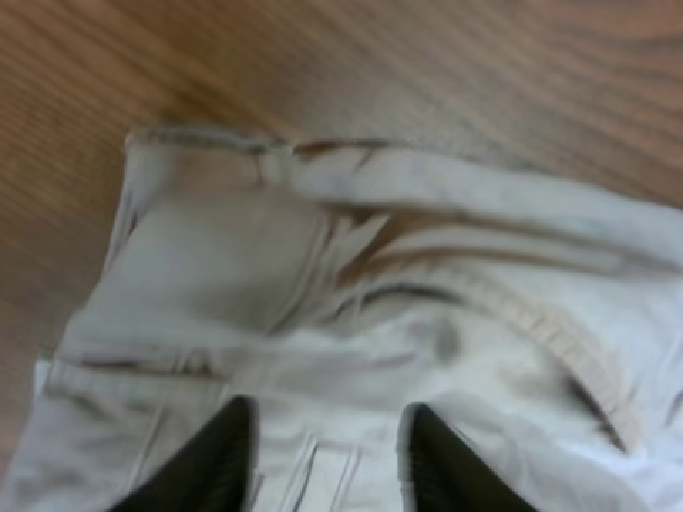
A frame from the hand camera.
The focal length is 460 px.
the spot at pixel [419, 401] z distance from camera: 20.6 centimeters
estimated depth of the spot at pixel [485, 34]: 17.6 centimeters
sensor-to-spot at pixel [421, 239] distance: 18.8 centimeters
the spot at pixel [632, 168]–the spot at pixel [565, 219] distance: 3.6 centimeters
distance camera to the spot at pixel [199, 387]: 18.9 centimeters
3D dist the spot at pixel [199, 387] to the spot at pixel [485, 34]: 18.0 centimeters
